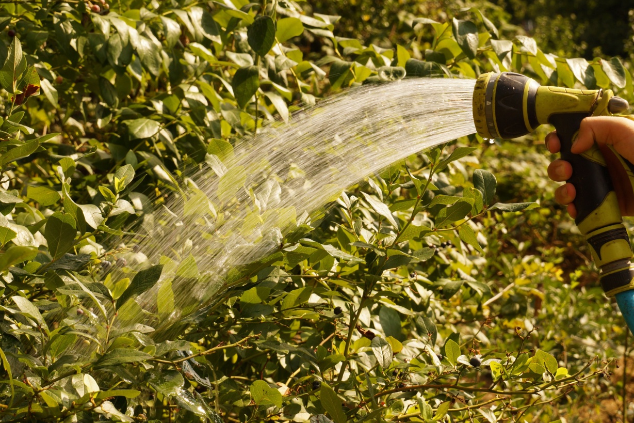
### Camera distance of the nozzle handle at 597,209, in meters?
The nozzle handle at 597,209 sits about 0.885m away.

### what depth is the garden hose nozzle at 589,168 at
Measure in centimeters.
Roughly 89.5cm.

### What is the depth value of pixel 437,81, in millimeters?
Estimated at 996mm.

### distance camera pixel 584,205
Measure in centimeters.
I'd estimate 89.5cm.

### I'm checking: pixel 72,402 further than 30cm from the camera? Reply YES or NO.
YES

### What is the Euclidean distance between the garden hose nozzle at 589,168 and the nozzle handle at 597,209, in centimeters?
About 3.9cm, straight-line.

